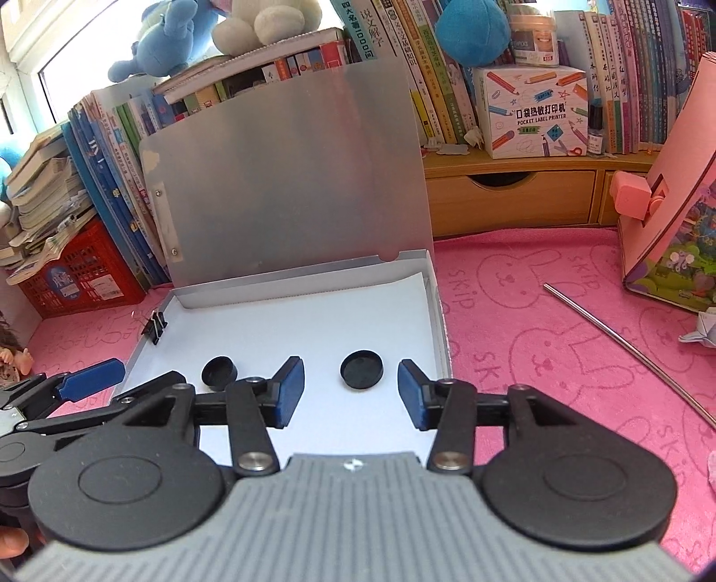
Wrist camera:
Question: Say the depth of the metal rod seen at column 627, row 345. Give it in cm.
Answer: It's roughly 20.5 cm from the lens.

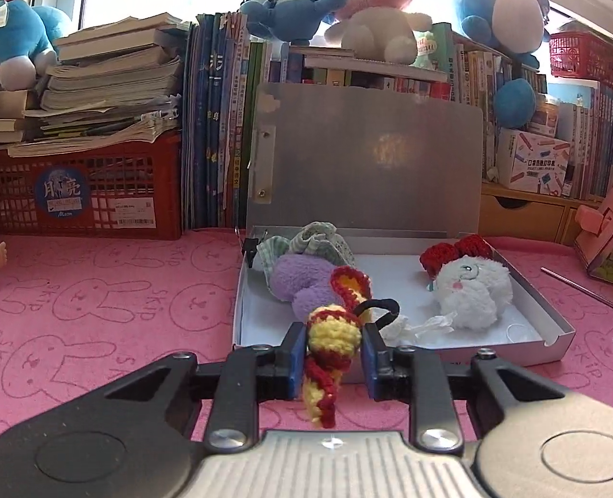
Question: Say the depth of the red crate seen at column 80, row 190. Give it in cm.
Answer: It's roughly 43.0 cm from the lens.

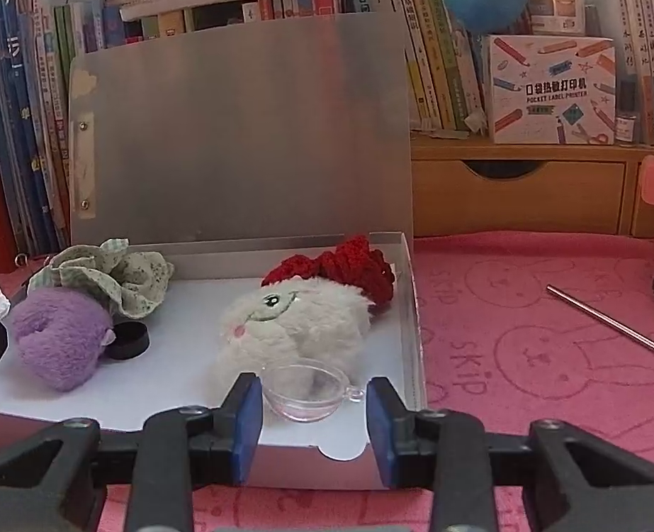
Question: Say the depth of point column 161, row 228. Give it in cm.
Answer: It's roughly 45.4 cm from the lens.

